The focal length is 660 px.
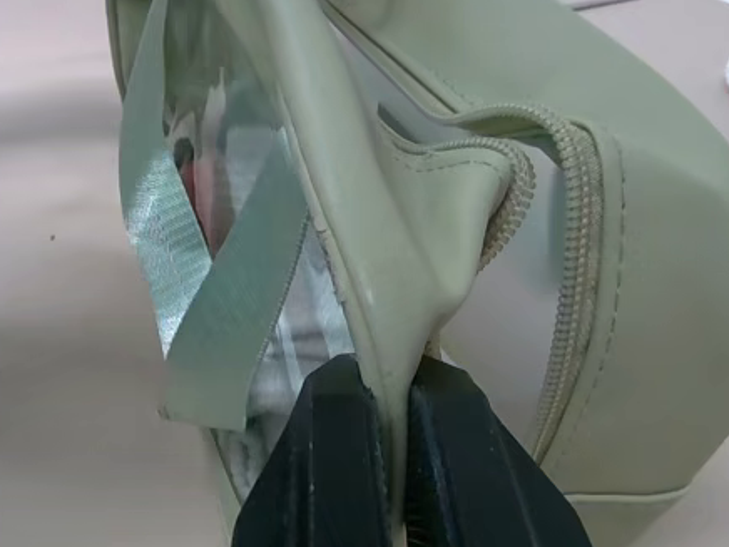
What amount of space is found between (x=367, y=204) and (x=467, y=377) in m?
0.03

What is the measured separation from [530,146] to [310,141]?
0.126ft

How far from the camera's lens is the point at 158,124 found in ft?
0.63

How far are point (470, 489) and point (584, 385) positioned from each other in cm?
5.6

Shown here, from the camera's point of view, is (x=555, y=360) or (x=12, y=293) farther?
(x=12, y=293)

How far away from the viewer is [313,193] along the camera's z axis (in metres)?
0.09

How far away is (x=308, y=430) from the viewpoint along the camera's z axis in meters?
0.07

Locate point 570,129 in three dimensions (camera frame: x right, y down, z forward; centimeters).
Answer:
(3.2, -2.2, 10.6)

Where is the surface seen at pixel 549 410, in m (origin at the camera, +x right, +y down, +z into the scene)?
(0.032, 0.024, 0.116)

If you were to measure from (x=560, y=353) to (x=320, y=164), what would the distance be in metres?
0.05

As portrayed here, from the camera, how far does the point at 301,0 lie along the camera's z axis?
108 mm

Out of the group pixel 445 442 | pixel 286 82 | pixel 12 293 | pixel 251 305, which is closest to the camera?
pixel 445 442

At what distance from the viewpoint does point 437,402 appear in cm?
7.5

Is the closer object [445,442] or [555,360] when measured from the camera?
[445,442]

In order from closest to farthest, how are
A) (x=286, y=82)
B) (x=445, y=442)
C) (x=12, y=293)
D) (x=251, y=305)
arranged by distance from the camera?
(x=445, y=442) < (x=286, y=82) < (x=251, y=305) < (x=12, y=293)

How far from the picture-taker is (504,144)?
0.347 ft

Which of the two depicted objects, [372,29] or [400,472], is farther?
[372,29]

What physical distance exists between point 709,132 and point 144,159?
0.479 ft

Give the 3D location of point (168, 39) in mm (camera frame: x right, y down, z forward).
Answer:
(-56, -67, 187)

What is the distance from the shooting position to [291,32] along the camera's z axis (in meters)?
0.10

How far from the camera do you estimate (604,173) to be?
105 mm

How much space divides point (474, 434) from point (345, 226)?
32 millimetres

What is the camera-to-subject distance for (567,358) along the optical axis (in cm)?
11.2
